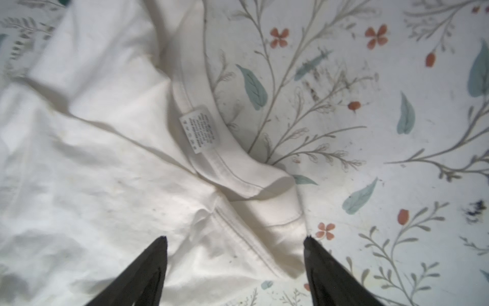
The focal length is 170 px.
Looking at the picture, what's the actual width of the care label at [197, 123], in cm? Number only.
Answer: 2.3
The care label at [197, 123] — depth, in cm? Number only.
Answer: 13.5
